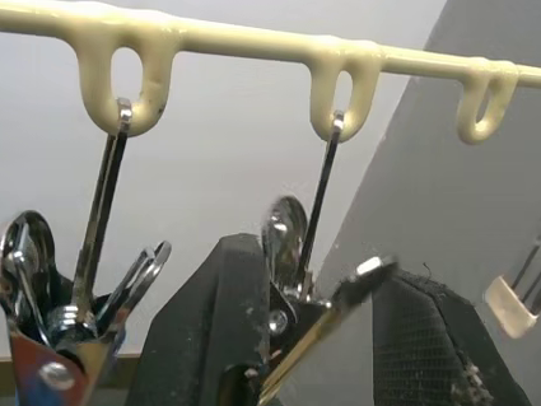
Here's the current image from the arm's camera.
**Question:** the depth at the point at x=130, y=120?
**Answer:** 13.1 centimetres

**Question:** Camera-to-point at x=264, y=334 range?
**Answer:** 6.9 centimetres

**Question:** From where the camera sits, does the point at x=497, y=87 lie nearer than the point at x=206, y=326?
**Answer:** nope

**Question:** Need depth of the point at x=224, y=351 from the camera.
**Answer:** 6.5 centimetres

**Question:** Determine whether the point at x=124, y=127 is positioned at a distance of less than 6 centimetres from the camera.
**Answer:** nope

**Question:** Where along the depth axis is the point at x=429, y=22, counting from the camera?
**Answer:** 82.9 centimetres

